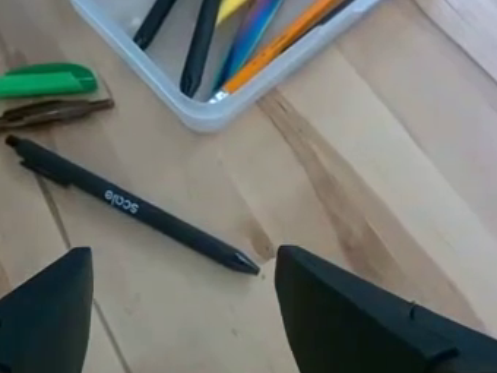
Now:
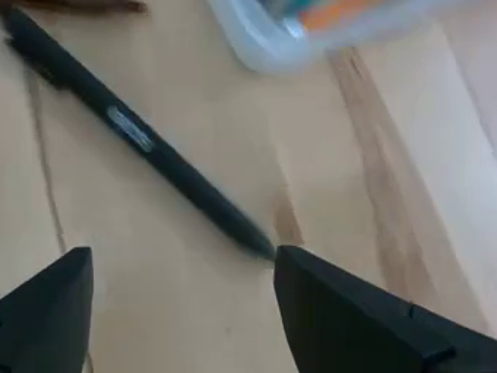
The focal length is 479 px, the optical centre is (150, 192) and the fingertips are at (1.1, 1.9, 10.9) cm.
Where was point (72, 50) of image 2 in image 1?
[67, 156]
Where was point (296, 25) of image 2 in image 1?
[221, 93]
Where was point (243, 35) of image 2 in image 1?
[183, 115]
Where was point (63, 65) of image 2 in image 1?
[64, 169]
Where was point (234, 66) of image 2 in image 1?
[189, 133]
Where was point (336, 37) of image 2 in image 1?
[256, 90]
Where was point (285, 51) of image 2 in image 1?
[216, 115]
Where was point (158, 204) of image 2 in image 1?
[156, 250]
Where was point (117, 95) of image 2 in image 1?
[108, 180]
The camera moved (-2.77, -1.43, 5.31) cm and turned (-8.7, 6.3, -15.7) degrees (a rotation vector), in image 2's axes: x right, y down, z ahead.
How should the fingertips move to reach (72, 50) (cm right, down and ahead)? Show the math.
Match in image 1: (67, 156)
Lens distortion: small
Corrected for the turn = (67, 156) rotated by (8.7, -6.3, 15.7) degrees = (33, 51)
Shift in x = 33 - 72 = -39 px
Pixels from centre = 33 - 150 = -117 px
Depth = (focal length * move right - pixels from centre * move ahead) / shift = (479 * (-2.77) - (-117) * 5.31) / (-39) = (-1326.83 - (-621.27)) / (-39) = -705.56 / (-39) = 18.1 cm
Right of the camera = (x - centre x) * depth / focal length = (72 - 150) * 18.1 / 479 = -2.9 cm
Down from the camera = (y - centre y) * depth / focal length = (50 - 192) * 18.1 / 479 = -5.4 cm
Offset = (right, down, depth) - fingertips = (-2.9, -5.4, 18.1) - (1.1, 1.9, 10.9) = (-4.0, -7.3, 7.2) cm
If I closed now, would that point be between the fingertips? no
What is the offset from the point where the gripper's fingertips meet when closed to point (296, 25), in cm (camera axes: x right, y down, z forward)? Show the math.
Match in image 1: (221, 93)
Lens distortion: small
Corrected for the turn = (221, 93) rotated by (8.7, -6.3, 15.7) degrees = (205, 34)
Shift in x = 205 - 296 = -91 px
Pixels from centre = 205 - 150 = 55 px
Depth = (focal length * move right - pixels from centre * move ahead) / shift = (479 * (-2.77) - 55 * 5.31) / (-91) = (-1326.83 - 292.05) / (-91) = -1618.88 / (-91) = 17.8 cm
Right of the camera = (x - centre x) * depth / focal length = (296 - 150) * 17.8 / 479 = 5.4 cm
Down from the camera = (y - centre y) * depth / focal length = (25 - 192) * 17.8 / 479 = -6.2 cm
Offset = (right, down, depth) - fingertips = (5.4, -6.2, 17.8) - (1.1, 1.9, 10.9) = (4.3, -8.1, 6.9) cm
If I closed now, would that point be between the fingertips? no
